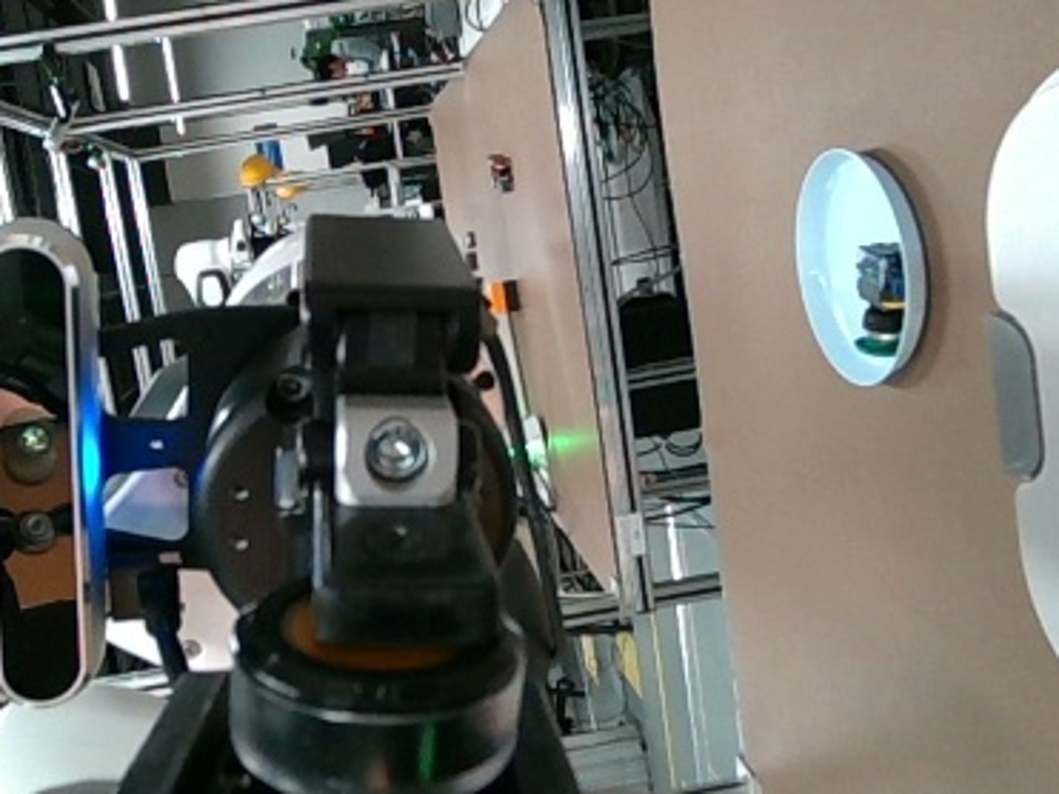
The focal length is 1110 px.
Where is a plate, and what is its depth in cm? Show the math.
Position in the image: (852, 204)
Edge pixels: (862, 155), (862, 384)
Apparent size = 384 - 155 = 229 px
Actual size: about 17.3 cm
Distance = focal length * actual size / apparent size = 1110 * 17.3 / 229 = 83.9 cm
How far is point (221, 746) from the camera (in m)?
0.15
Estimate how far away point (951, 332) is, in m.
0.75
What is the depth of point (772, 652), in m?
1.22
